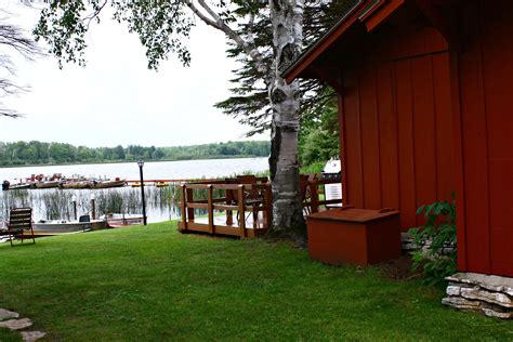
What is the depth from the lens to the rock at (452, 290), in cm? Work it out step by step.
Edge pixels: (445, 290), (460, 290)
Physical size across the line of sight ~ 13.4 cm
Size in the image = 460 - 445 = 15 px
Focal length ~ 500 px
Depth = focal length * physical size / size in the image = 500 * 13.4 / 15 = 446.7 cm
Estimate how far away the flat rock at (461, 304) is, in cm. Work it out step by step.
Edge pixels: (441, 299), (481, 308)
Physical size across the line of sight ~ 36.3 cm
Size in the image = sqrt((481 - 441)**2 + (308 - 299)**2) = 41 px
Depth = focal length * physical size / size in the image = 500 * 36.3 / 41 = 442.7 cm
